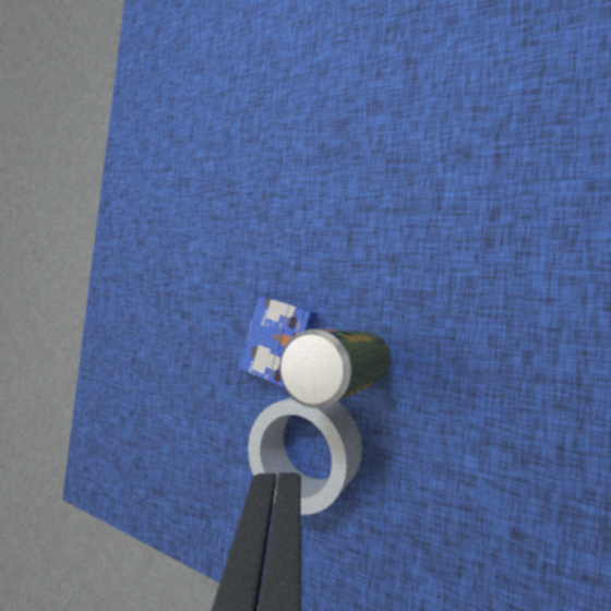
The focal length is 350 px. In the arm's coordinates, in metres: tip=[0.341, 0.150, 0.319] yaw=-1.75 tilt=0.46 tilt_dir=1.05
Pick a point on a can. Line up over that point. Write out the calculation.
Can: pixel (332, 364)
Where the gripper would land: (408, 381)
Error right in the image ≈ -0.027 m
Error up in the image ≈ 0.026 m
Image right, in the arm's axes = (cos(yaw), sin(yaw)) = (cos(-1.75), sin(-1.75)) = (-0.178, -0.984)
Image up, in the arm's axes = (-sin(yaw), cos(yaw)) = (0.984, -0.178)
Move = error right · image right + error up · image up = -0.027 · (-0.178, -0.984) + 0.026 · (0.984, -0.178) = (0.030, 0.022) m
Goal = tip + move = (0.341, 0.150) + (0.030, 0.022) = (0.371, 0.172) m
Distance to move = √(0.030² + 0.022²) = 0.037 m
Lined up to begin with (within 0.02 m)? 0.037 ≥ 0.02, so no
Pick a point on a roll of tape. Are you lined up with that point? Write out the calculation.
Roll of tape: pixel (277, 459)
Where the gripper would land: (408, 381)
Error right in the image ≈ -0.134 m
Error up in the image ≈ -0.083 m
Image right, in the arm's axes = (cos(yaw), sin(yaw)) = (cos(-1.75), sin(-1.75)) = (-0.178, -0.984)
Image up, in the arm's axes = (-sin(yaw), cos(yaw)) = (0.984, -0.178)
Move = error right · image right + error up · image up = -0.134 · (-0.178, -0.984) + (-0.083) · (0.984, -0.178) = (-0.058, 0.147) m
Goal = tip + move = (0.341, 0.150) + (-0.058, 0.147) = (0.283, 0.297) m
Distance to move = √((-0.058)² + 0.147²) = 0.158 m
Lined up (within 0.02 m)? 0.158 ≥ 0.02, so no
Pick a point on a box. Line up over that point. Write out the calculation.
Box: pixel (273, 336)
Where the gripper would land: (408, 381)
Error right in the image ≈ -0.137 m
Error up in the image ≈ 0.045 m
Image right, in the arm's axes = (cos(yaw), sin(yaw)) = (cos(-1.75), sin(-1.75)) = (-0.178, -0.984)
Image up, in the arm's axes = (-sin(yaw), cos(yaw)) = (0.984, -0.178)
Move = error right · image right + error up · image up = -0.137 · (-0.178, -0.984) + 0.045 · (0.984, -0.178) = (0.069, 0.127) m
Goal = tip + move = (0.341, 0.150) + (0.069, 0.127) = (0.410, 0.277) m
Distance to move = √(0.069² + 0.127²) = 0.145 m
Lined up to begin with (within 0.02 m)? 0.145 ≥ 0.02, so no
